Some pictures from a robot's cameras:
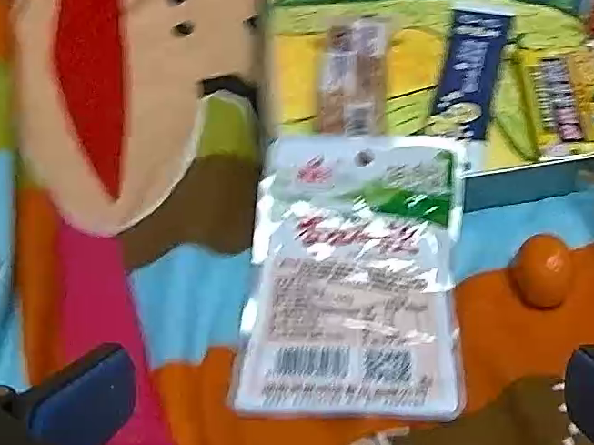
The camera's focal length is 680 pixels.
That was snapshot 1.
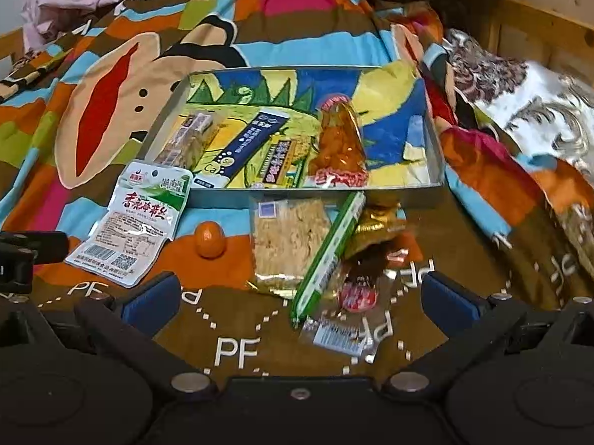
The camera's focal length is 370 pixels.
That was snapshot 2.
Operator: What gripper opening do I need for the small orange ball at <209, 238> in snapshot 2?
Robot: 0.030 m.
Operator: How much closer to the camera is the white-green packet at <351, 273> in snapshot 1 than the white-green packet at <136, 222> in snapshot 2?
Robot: 0.049 m.
